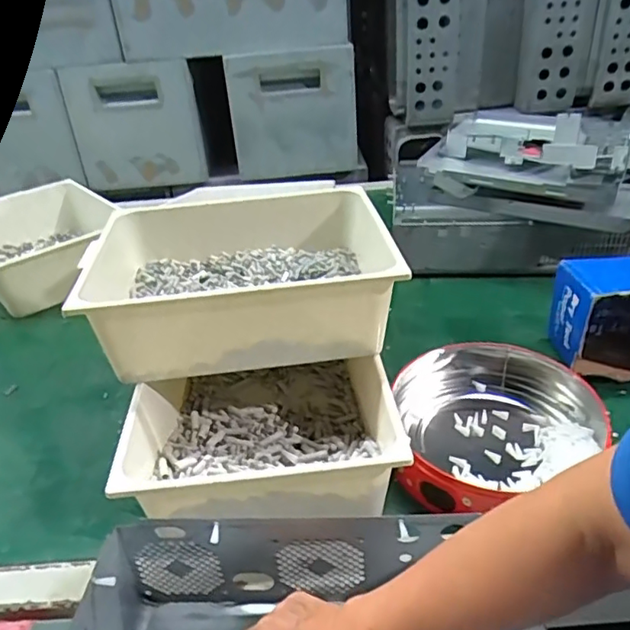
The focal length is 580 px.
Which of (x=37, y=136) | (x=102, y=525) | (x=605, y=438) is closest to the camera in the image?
(x=102, y=525)

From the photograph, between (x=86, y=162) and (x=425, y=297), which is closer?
(x=425, y=297)

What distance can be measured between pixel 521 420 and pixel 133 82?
102.8cm

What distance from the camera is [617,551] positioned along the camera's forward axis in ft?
1.046

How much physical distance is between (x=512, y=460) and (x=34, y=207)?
1.001 meters

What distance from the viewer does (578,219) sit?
2.932 feet

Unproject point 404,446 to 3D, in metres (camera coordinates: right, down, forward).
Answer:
(0.084, 0.123, 0.539)

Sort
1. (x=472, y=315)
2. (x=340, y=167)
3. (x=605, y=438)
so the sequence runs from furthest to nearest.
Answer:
(x=340, y=167) → (x=472, y=315) → (x=605, y=438)

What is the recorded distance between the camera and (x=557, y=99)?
1295 mm

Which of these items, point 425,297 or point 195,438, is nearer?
point 195,438

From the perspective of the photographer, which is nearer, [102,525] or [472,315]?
[102,525]

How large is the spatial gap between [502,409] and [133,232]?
53.0 centimetres

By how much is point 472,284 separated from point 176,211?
51.4cm

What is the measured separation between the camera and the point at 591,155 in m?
0.911

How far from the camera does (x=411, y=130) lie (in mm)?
1271

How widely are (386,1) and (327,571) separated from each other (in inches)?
47.01

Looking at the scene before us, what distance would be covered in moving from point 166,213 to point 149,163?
24.83 inches

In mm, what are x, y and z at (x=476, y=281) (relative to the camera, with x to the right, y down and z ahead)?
(279, -57, 995)

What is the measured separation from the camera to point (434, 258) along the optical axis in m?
1.000

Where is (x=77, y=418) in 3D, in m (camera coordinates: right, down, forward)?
(-0.314, 0.137, 0.761)

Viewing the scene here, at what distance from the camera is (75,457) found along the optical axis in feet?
2.297

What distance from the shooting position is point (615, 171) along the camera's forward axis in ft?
2.988

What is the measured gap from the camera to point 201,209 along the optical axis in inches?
30.01
